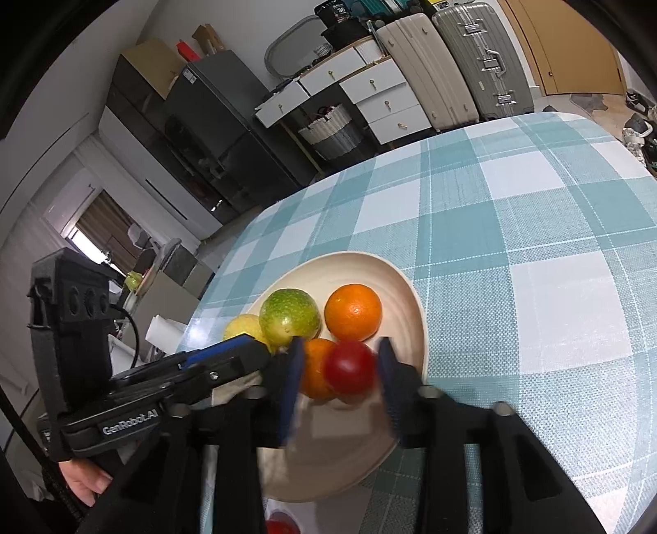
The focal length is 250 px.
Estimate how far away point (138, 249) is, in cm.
318.1
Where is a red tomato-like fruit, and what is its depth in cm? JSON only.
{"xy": [350, 367], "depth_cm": 12.1}
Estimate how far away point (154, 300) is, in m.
0.940
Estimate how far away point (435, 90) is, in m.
0.949
